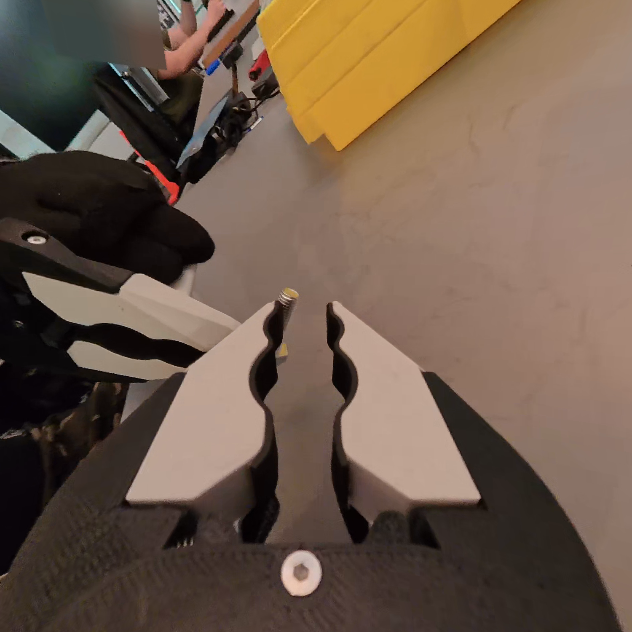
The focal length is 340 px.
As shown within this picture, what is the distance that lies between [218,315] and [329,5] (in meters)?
0.253

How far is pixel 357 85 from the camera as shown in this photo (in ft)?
1.005

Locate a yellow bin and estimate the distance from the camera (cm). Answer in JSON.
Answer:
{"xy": [405, 35], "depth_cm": 28.8}

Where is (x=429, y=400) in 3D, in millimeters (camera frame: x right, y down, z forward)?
(29, 22, 85)

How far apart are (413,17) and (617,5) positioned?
128mm

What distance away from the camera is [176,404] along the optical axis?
8.1 centimetres

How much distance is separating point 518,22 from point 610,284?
10.06 inches

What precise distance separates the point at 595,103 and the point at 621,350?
0.493 feet

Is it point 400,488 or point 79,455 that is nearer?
point 400,488

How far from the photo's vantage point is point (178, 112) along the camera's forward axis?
6.006ft

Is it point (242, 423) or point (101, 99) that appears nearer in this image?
point (242, 423)

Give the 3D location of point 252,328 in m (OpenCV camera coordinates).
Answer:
(-0.021, 0.005, 0.112)

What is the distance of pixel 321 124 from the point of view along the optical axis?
32.2 cm

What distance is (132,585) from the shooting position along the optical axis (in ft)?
0.146

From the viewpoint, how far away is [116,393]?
398mm

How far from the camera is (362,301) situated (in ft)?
0.728

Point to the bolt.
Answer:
(287, 304)

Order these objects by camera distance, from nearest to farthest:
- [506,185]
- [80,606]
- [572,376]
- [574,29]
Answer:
[80,606] → [572,376] → [506,185] → [574,29]

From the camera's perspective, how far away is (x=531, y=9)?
28.1 centimetres
